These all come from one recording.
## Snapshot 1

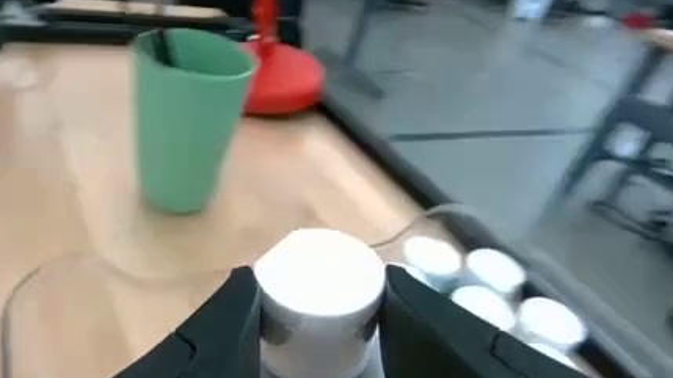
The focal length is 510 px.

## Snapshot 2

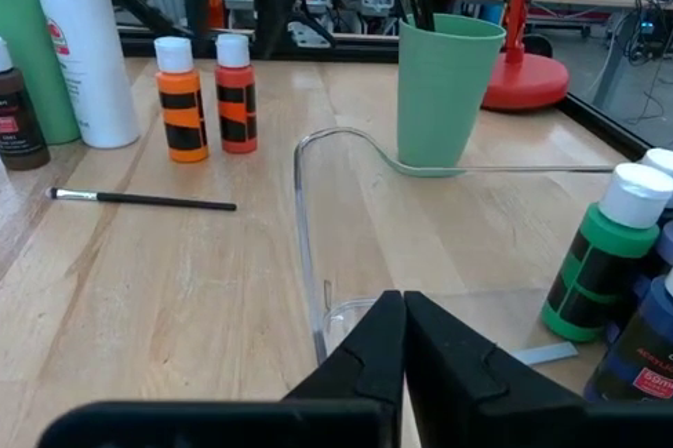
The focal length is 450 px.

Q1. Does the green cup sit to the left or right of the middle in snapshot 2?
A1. right

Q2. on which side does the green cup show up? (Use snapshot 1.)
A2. left

